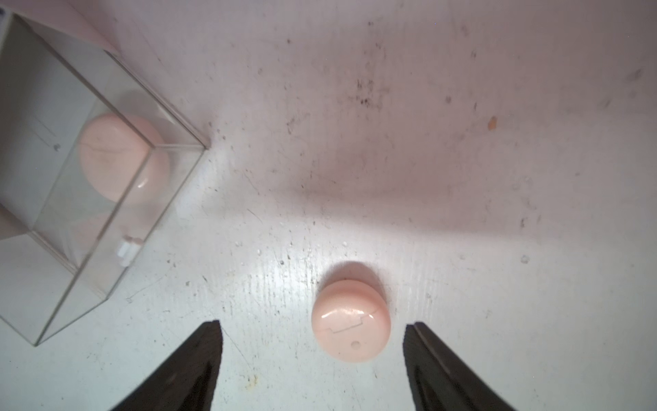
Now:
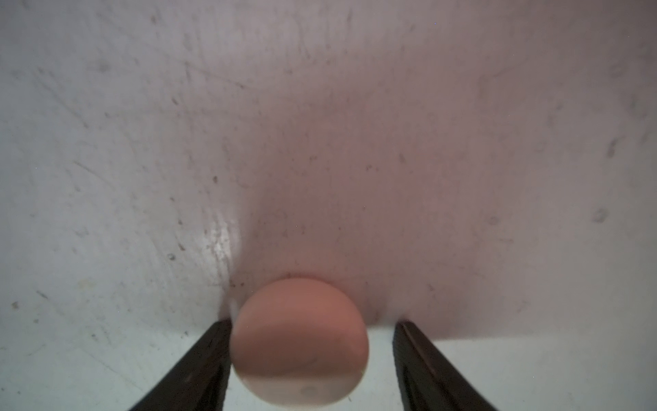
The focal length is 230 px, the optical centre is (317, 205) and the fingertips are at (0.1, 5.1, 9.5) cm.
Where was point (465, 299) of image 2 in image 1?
[451, 305]
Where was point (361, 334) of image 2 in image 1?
[386, 314]
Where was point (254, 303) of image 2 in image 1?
[323, 293]
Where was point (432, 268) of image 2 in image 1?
[429, 283]
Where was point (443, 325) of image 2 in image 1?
[438, 323]
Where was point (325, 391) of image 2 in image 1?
[365, 346]
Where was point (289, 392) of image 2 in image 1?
[343, 345]
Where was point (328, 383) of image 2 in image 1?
[367, 340]
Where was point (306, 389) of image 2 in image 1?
[354, 343]
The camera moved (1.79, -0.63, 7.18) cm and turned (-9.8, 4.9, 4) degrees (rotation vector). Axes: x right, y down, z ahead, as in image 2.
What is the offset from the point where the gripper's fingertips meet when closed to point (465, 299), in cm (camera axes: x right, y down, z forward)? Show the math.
Match in image 1: (451, 305)
Lens distortion: small
With the camera's turn undone = (451, 305) rotated by (9.8, -4.9, -4) degrees = (424, 250)
Shift in y = 250 − 299 = -49 px
Pixels from centre = 250 − 205 = 45 px
Depth = (focal length × move down − pixels from centre × move ahead) / shift = (230 × (-0.63) − 45 × 7.18) / (-49) = (-144.9 − 323.1) / (-49) = -468 / (-49) = 9.6 cm
Right of the camera ≈ 6.2 cm
Down from the camera ≈ 3.6 cm
Offset = (right, down, depth) − fingertips = (6.2, 3.6, 9.6) − (0.1, 5.1, 9.5) = (6.1, -1.5, 0.1) cm
If I closed now, would that point be between the fingertips? no
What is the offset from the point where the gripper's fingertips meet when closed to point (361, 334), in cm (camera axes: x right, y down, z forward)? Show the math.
Match in image 1: (386, 314)
Lens distortion: small
With the camera's turn undone = (386, 314) rotated by (9.8, -4.9, -4) degrees = (367, 263)
Shift in y = 263 − 334 = -71 px
Pixels from centre = 263 − 205 = 58 px
Depth = (focal length × move down − pixels from centre × move ahead) / shift = (230 × (-0.63) − 58 × 7.18) / (-71) = (-144.9 − 416.44) / (-71) = -561.34 / (-71) = 7.9 cm
Right of the camera ≈ 1.5 cm
Down from the camera ≈ 4.1 cm
Offset = (right, down, depth) − fingertips = (1.5, 4.1, 7.9) − (0.1, 5.1, 9.5) = (1.4, -1.0, -1.6) cm
If I closed now, would that point be between the fingertips? maybe
